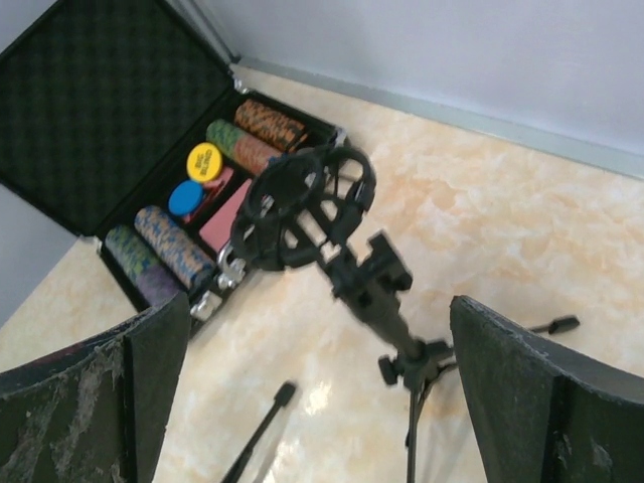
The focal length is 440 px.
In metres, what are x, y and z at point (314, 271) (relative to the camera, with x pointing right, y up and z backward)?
(-0.007, -0.031, -0.450)

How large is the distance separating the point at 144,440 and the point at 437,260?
327 mm

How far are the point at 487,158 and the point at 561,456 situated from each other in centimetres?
39.0

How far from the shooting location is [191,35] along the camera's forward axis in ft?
1.88

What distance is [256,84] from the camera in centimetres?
66.3

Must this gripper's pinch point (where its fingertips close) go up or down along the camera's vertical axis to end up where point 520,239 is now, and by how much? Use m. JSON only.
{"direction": "up", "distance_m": 0.023}

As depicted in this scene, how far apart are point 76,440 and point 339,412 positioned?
31.4 cm

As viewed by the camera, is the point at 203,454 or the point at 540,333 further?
the point at 203,454

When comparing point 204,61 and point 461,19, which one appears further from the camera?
point 204,61

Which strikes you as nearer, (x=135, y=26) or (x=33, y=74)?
(x=33, y=74)

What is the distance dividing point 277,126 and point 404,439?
1.200 feet

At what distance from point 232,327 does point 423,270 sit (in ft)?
0.68

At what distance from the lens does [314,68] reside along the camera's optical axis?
63.4 cm

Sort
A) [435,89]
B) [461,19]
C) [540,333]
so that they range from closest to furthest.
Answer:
1. [540,333]
2. [461,19]
3. [435,89]

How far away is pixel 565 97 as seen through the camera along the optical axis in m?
0.39

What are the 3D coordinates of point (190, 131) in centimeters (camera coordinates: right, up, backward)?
(-17.9, 15.0, -59.9)

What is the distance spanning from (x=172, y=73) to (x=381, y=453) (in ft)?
1.69

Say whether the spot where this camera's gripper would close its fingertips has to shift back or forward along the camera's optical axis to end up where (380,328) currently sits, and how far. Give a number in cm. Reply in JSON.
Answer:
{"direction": "forward", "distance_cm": 8.5}

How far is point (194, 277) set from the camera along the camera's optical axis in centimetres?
45.8

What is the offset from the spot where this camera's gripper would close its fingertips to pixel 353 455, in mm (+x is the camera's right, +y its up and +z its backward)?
(26, -151, -199)

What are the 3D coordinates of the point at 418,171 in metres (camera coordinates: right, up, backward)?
(0.101, 0.073, -0.456)

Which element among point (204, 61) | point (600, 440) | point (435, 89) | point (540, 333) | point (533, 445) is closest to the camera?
point (600, 440)

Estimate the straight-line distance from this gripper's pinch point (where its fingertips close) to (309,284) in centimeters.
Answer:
29.8

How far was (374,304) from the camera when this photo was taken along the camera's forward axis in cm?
21.3

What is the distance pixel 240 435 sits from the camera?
0.40 m

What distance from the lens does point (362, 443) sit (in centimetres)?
34.9

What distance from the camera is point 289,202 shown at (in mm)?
236
